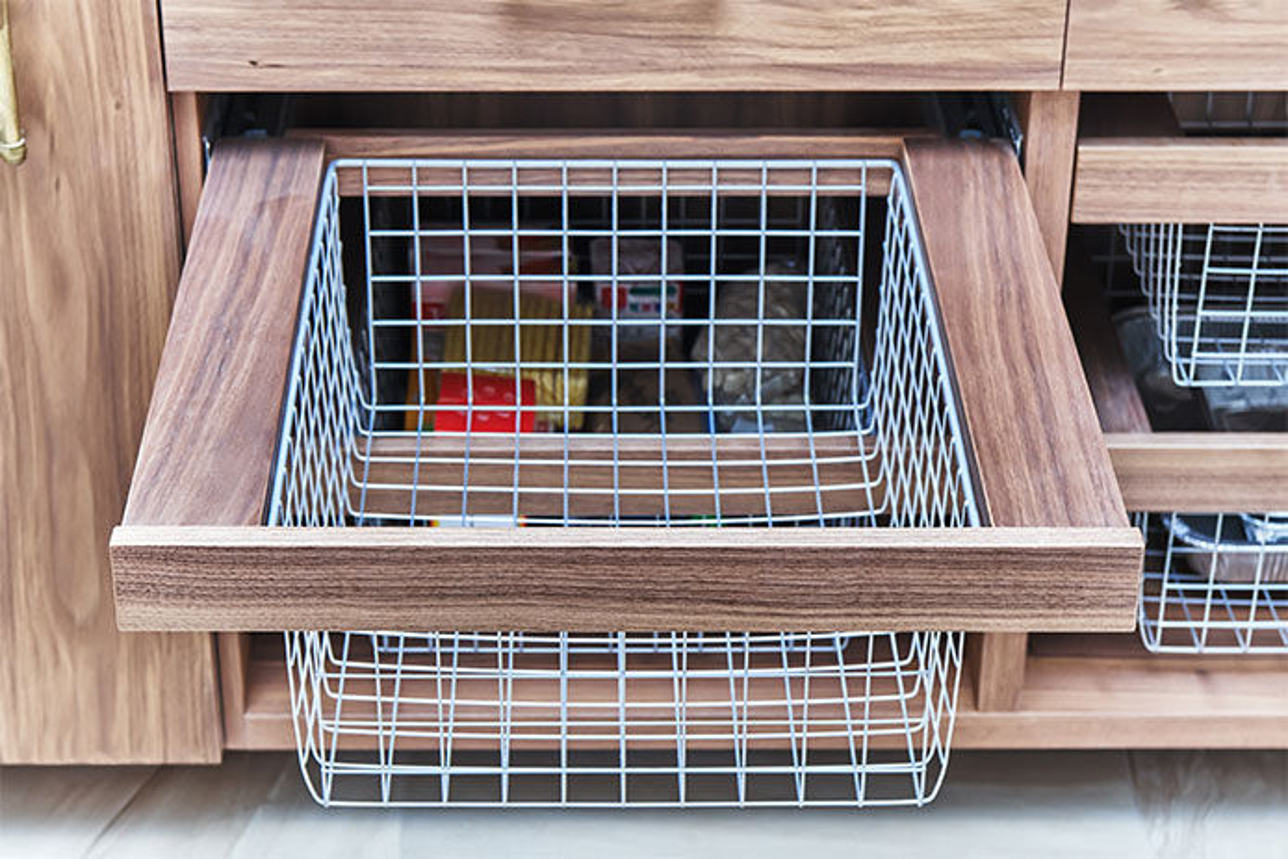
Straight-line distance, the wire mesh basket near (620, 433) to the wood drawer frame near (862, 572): 1.7 feet.
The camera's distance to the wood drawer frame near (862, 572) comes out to 4.5 feet.
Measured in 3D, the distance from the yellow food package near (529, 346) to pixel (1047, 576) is 2.0 feet.
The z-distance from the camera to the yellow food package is 6.2 feet.
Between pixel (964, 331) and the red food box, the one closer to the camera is pixel (964, 331).
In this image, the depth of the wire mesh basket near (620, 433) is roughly 6.2 feet.
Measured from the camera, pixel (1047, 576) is 4.5 feet away.
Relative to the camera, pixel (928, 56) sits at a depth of 5.3 feet.
